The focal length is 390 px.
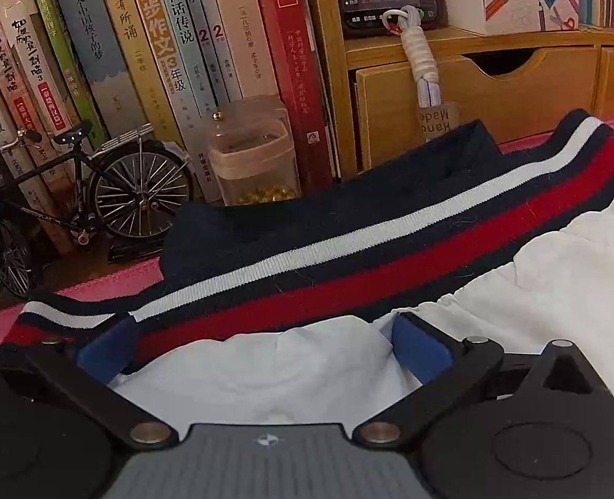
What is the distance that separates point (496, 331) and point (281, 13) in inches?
6.81

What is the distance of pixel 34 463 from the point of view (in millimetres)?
45

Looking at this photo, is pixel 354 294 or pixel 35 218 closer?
pixel 354 294

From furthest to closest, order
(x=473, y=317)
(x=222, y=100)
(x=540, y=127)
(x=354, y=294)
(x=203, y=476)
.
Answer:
(x=540, y=127)
(x=222, y=100)
(x=354, y=294)
(x=473, y=317)
(x=203, y=476)

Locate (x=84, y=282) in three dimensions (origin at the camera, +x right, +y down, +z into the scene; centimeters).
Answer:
(-13.8, 2.3, 21.7)

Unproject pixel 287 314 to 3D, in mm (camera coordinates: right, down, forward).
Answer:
(-7, 24, 144)

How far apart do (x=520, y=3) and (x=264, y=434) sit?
0.898 feet

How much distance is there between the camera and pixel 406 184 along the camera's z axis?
0.614 ft

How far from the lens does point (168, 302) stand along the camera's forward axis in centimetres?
14.7

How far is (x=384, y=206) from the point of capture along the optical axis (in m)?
0.17

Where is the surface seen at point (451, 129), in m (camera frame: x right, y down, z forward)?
(0.080, -0.064, 0.197)

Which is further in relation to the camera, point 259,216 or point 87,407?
point 259,216

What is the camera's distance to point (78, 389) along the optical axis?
0.07m

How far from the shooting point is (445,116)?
19.5 cm

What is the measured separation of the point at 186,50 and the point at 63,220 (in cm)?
13.0

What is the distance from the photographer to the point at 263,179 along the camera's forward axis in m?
0.22

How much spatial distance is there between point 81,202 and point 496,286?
222mm

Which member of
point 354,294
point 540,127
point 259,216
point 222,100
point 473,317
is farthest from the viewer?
point 540,127

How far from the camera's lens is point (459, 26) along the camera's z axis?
0.704 ft

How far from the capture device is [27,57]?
16.0 centimetres

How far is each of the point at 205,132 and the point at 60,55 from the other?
0.336 ft

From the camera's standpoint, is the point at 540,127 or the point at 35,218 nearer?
the point at 35,218
